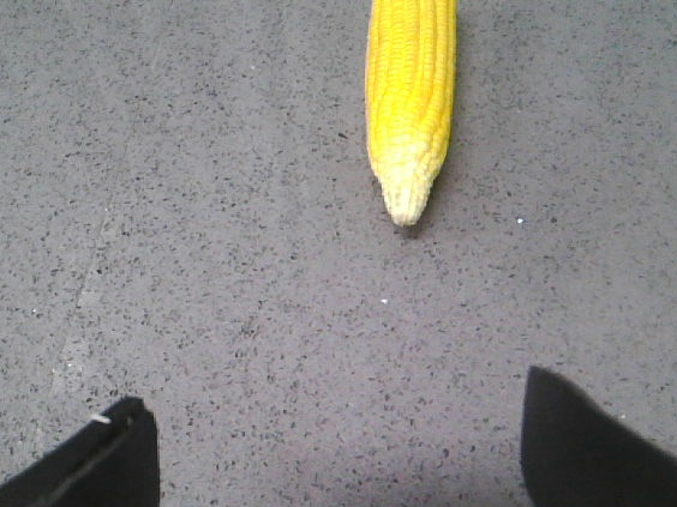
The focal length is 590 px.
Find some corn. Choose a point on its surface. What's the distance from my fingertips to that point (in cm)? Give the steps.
Where the fingertips would meet: pixel (347, 435), depth ≈ 11.7 cm
Corn: pixel (412, 32), depth ≈ 32.6 cm
Forward = object depth - fingertip depth = 32.6 - 11.7 = 20.9 cm
Right of the fingertips ≈ 4.1 cm
Down from the fingertips ≈ -16.4 cm
Total distance = √(forward² + right² + down²) = √(20.9² + 4.1² + (-16.4)²) = 26.9 cm
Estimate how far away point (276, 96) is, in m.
0.364
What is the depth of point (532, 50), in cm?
38.4
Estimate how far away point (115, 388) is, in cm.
26.5
